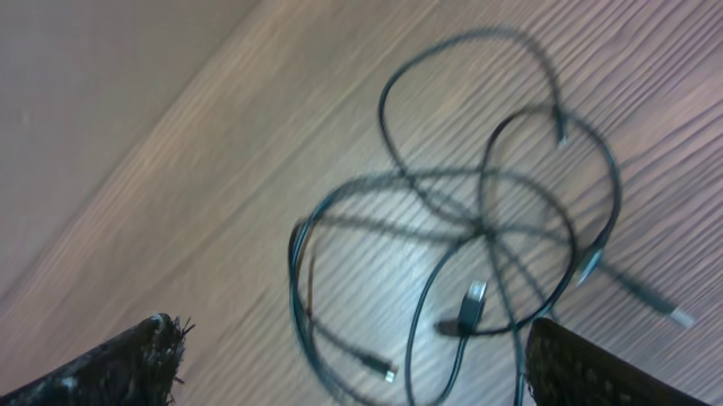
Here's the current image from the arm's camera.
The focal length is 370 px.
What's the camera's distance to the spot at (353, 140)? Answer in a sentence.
Judging by eye, the spot at (353, 140) is 14.3 inches from the camera.
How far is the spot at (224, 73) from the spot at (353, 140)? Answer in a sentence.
The spot at (353, 140) lies at a distance from the spot at (224, 73) of about 7.3 inches.
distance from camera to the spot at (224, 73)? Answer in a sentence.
The spot at (224, 73) is at a depth of 16.7 inches.
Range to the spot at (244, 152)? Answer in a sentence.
The estimated depth of the spot at (244, 152) from the camera is 15.8 inches.
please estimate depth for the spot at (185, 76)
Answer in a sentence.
The distance from the camera to the spot at (185, 76) comes out to 17.1 inches.
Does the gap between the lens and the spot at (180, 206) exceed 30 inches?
No.
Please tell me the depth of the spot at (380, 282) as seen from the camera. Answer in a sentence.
Judging by eye, the spot at (380, 282) is 13.2 inches from the camera.
